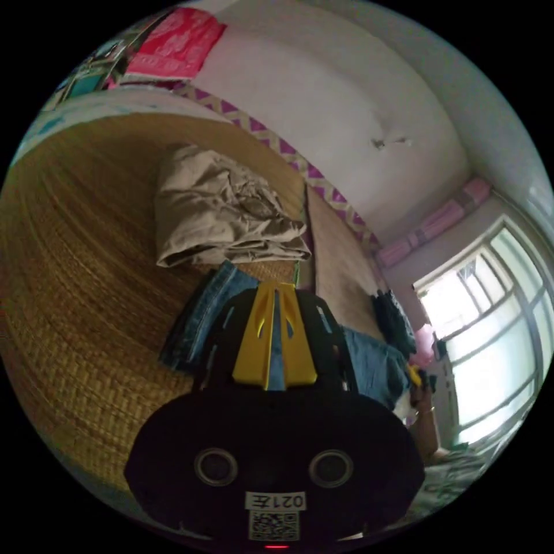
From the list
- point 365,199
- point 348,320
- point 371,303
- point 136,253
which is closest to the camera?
point 136,253

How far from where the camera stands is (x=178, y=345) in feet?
0.59

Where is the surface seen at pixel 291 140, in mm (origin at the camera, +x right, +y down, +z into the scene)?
(128, -1670, 1502)

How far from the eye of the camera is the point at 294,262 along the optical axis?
0.52m

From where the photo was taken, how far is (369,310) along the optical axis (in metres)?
0.90

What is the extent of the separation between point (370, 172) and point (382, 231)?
958mm

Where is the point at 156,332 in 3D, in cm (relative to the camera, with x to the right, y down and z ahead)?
(-17.2, 7.0, 18.0)

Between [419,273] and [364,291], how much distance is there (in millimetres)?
1587

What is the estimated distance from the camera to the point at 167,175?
0.816 ft

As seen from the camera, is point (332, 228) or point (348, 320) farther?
point (332, 228)

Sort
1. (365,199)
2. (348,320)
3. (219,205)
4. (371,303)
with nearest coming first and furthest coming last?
(219,205) < (348,320) < (371,303) < (365,199)

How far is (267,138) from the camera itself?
1480 mm

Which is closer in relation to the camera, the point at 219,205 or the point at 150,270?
the point at 150,270

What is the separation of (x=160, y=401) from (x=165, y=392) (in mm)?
14

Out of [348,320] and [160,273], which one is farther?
[348,320]

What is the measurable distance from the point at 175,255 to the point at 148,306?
0.298 feet

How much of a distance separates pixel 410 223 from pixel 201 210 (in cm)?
292.6

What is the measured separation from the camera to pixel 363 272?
1.32 m

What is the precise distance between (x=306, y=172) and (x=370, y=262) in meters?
1.39

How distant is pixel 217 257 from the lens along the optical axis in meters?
0.30

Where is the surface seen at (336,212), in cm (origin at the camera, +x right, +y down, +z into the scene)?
(76.6, -96.2, 206.8)

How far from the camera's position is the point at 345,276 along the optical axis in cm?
89.2

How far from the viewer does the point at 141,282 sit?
0.630 feet
